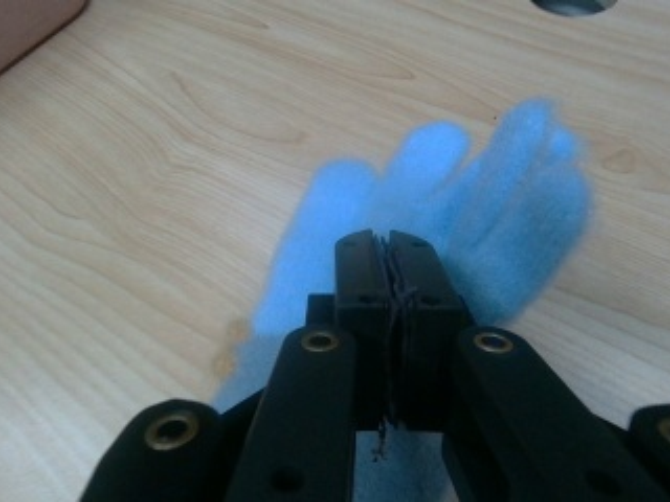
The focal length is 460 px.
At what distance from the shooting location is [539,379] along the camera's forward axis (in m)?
0.064

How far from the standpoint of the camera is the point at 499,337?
7.5 cm

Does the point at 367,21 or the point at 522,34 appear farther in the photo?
the point at 367,21

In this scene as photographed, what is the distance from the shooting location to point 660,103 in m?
0.209

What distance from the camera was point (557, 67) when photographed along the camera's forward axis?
227mm

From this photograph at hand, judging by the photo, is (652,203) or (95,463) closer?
(95,463)

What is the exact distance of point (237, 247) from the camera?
0.198 meters

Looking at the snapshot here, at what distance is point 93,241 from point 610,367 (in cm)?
21.8

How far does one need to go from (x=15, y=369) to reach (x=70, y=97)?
159 millimetres

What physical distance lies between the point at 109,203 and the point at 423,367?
0.628ft

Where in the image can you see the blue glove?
(478, 210)

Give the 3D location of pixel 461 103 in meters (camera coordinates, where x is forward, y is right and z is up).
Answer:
(0.223, 0.062, 0.073)

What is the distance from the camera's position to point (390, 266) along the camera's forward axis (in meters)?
0.104

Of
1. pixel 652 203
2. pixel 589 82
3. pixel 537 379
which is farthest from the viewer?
pixel 589 82

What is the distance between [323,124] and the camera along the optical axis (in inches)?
8.95

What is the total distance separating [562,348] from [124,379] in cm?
16.3

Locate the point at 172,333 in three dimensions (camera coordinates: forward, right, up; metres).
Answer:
(0.182, -0.065, -0.033)

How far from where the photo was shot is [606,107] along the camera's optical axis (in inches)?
8.33
